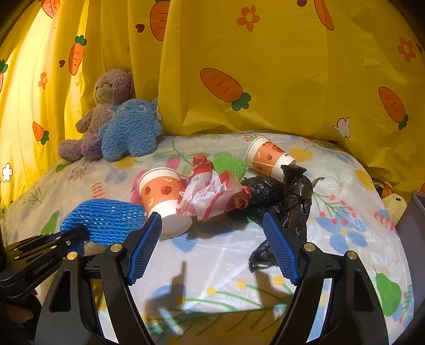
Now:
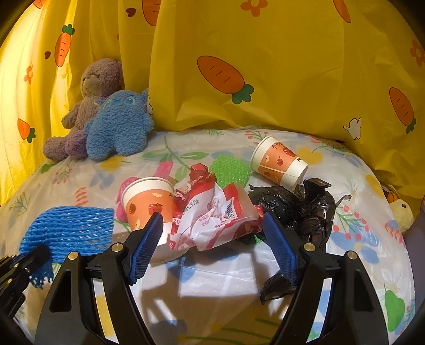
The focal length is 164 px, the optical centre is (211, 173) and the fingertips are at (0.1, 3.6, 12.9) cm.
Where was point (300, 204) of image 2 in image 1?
[283, 187]
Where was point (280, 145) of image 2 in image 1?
[270, 144]
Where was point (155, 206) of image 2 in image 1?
[166, 187]
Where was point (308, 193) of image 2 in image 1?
[287, 177]
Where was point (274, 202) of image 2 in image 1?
[259, 185]
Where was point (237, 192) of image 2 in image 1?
[229, 174]
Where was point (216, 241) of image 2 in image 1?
[212, 210]
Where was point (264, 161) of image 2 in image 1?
[256, 157]
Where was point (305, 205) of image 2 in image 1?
[286, 188]
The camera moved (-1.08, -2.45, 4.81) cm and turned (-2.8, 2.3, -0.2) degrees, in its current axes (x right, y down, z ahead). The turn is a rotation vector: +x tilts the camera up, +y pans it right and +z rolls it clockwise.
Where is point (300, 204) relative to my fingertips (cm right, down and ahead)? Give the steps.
Match in image 1: (283, 187)
Lens distortion: too large to triangulate
Estimated depth ≈ 15.4 cm
Right of the camera ≈ 9.5 cm
Down from the camera ≈ 3.2 cm
Offset = (right, down, depth) − fingertips = (9.5, 3.2, 15.4) − (0.1, 3.6, 12.9) = (9.4, -0.4, 2.5) cm
Between the fingers? no
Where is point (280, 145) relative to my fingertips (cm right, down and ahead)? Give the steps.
Match in image 1: (270, 144)
Lens distortion: small
Without the rotation = (270, 144) rotated by (2.8, -2.3, 0.2) degrees = (263, 136)
Shift in x = 263 − 280 = -17 px
Pixels from centre = 263 − 211 = 52 px
Depth = (focal length × move right − pixels from centre × move ahead) ÷ shift = (164 × (-1.08) − 52 × 4.81) ÷ (-17) = (-177.12 − 250.12) ÷ (-17) = -427.24 ÷ (-17) = 25.1 cm
Right of the camera ≈ 11.5 cm
Down from the camera ≈ -4.6 cm
Offset = (right, down, depth) − fingertips = (11.5, -4.6, 25.1) − (0.1, 3.6, 12.9) = (11.4, -8.2, 12.2) cm
Between the fingers? no
